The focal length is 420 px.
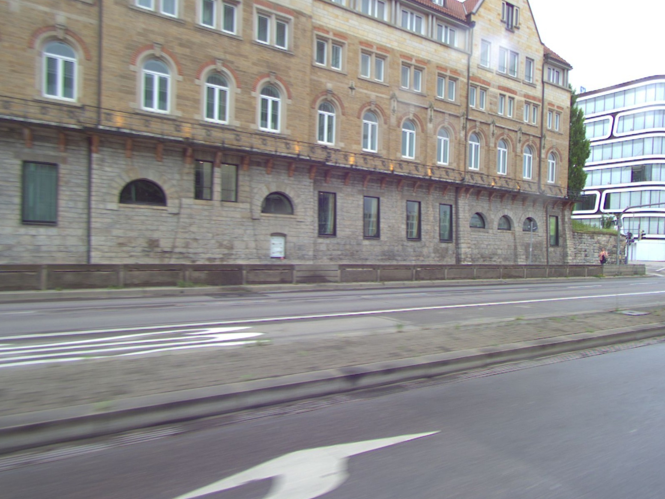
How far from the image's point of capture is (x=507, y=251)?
29.9 meters

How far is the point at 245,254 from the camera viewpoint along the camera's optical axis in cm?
1969

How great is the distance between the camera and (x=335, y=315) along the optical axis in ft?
32.1

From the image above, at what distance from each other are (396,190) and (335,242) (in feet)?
17.1

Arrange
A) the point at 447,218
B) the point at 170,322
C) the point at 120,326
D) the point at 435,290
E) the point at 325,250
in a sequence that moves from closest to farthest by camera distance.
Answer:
the point at 120,326
the point at 170,322
the point at 435,290
the point at 325,250
the point at 447,218

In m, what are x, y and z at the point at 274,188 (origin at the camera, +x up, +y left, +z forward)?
(2.85, 2.80, 20.62)

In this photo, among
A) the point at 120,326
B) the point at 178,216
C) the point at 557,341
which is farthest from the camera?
the point at 178,216

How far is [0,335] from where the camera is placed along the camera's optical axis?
725cm

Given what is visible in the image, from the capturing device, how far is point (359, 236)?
77.7ft

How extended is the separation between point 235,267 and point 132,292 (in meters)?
3.73

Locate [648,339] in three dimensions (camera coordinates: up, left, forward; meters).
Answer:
(-1.59, -5.81, 7.61)

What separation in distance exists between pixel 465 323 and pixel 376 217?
17240 millimetres

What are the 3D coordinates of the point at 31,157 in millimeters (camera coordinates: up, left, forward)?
(3396, 11525, 16460)

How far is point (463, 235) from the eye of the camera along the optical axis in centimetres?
2728

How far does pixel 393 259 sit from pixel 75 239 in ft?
52.1

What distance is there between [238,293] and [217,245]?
5.21 metres

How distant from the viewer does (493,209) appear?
96.1 feet

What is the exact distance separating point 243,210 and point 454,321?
13101 millimetres

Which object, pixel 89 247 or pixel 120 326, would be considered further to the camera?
pixel 89 247

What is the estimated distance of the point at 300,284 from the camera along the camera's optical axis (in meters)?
17.1

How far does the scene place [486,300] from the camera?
13.1m

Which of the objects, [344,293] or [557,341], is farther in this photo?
[344,293]

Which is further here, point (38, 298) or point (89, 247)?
point (89, 247)
